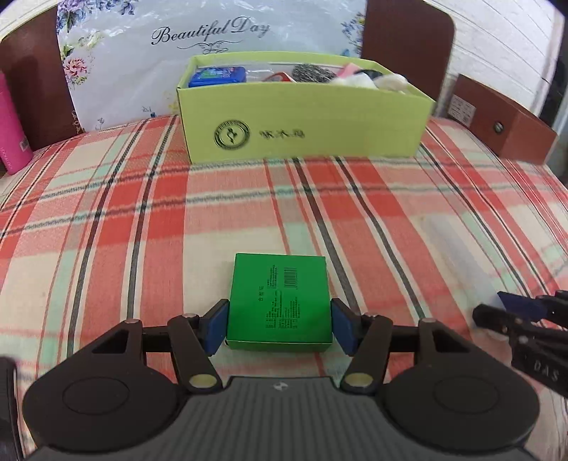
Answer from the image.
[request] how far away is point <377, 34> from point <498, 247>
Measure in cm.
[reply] 37.5 cm
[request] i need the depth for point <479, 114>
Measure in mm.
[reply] 376 mm
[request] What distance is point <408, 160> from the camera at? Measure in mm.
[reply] 304 mm
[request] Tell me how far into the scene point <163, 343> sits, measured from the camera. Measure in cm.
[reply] 9.0 cm
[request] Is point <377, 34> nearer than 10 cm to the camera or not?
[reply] no
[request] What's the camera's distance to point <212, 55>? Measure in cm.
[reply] 29.2 cm
